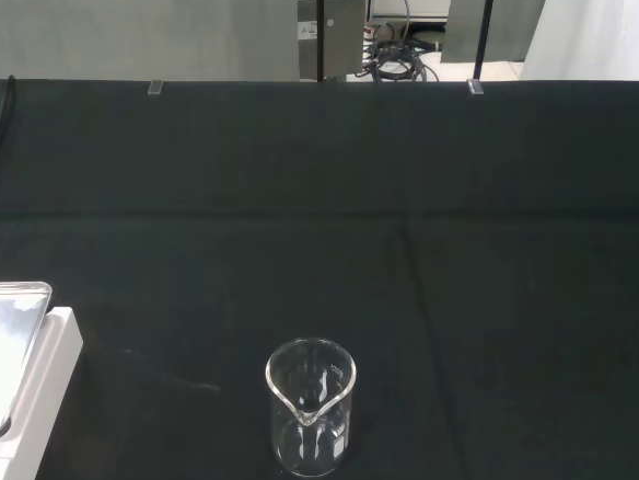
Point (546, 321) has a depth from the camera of 677 millimeters.
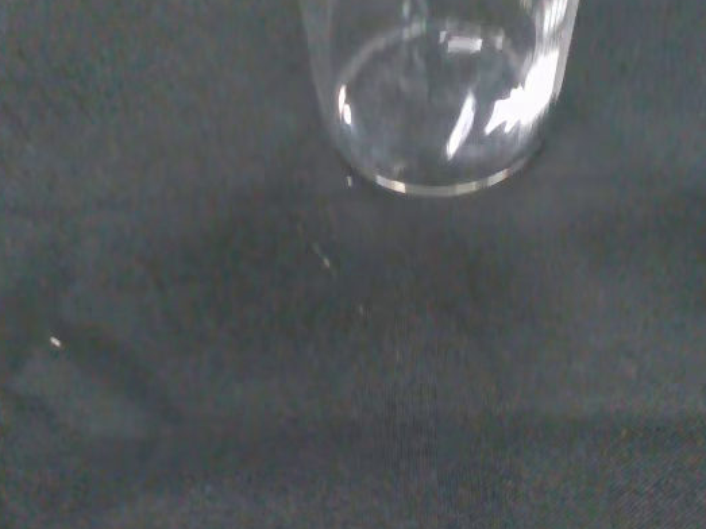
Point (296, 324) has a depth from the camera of 198 millimeters.
